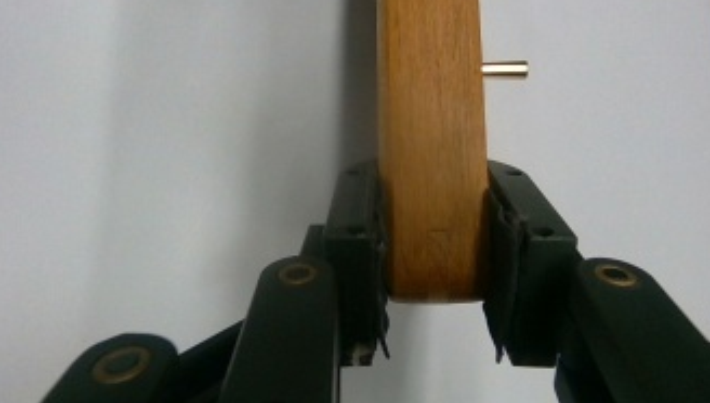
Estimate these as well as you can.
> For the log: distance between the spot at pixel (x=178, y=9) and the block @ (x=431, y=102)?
4.8 in
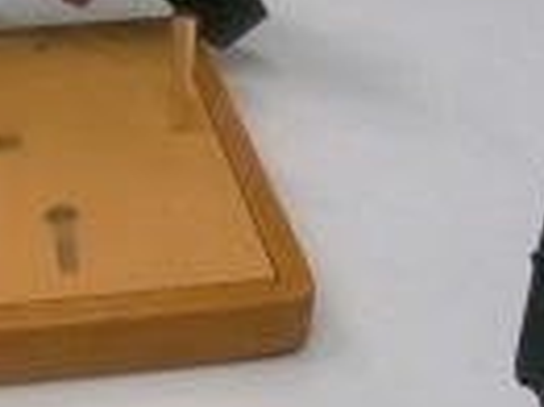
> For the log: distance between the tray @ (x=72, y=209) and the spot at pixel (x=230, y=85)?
4.9 in
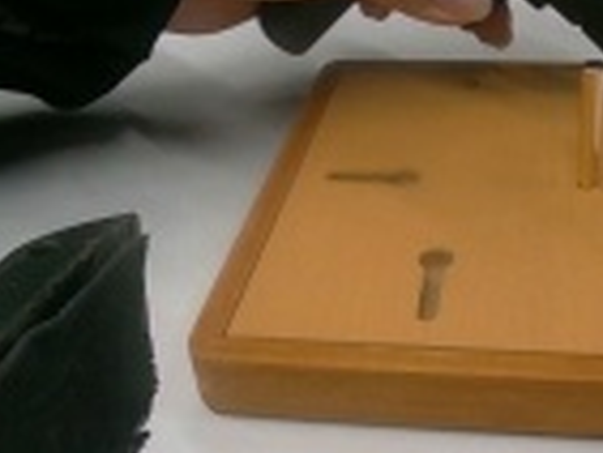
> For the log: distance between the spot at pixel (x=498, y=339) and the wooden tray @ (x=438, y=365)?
0.7 in
